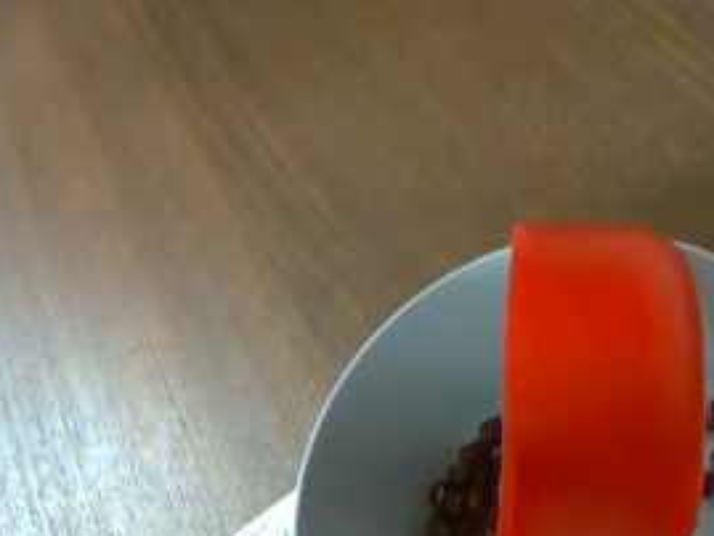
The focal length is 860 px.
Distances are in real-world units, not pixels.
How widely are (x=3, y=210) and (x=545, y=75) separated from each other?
294 millimetres

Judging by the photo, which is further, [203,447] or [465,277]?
[203,447]

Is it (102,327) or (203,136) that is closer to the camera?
(102,327)

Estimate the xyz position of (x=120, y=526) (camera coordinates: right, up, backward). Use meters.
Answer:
(-0.086, -0.097, -0.335)

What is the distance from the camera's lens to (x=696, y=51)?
0.333m

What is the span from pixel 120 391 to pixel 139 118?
16.9cm

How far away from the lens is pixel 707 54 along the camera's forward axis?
0.330 m

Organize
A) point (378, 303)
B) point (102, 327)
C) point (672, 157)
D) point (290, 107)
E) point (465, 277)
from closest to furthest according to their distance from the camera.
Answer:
point (465, 277) → point (672, 157) → point (378, 303) → point (102, 327) → point (290, 107)

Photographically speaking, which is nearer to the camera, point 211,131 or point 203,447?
point 203,447

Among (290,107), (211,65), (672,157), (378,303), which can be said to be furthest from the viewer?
(211,65)

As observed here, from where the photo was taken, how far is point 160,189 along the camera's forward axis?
1.444ft

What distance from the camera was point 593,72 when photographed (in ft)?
1.156

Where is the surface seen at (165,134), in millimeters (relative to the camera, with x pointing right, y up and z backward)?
(-93, 66, -465)

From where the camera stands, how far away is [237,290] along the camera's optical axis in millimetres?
376

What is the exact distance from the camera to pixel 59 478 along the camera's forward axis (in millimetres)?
363

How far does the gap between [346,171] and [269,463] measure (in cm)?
13.5

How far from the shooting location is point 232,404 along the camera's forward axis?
0.342 m

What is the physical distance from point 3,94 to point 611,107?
1.252ft

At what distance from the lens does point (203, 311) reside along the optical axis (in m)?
0.379

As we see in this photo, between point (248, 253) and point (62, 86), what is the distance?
0.214m

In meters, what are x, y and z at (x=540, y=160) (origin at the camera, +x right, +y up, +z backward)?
(0.073, 0.043, -0.339)

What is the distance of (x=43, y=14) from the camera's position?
60.0 cm

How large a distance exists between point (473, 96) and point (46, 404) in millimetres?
224
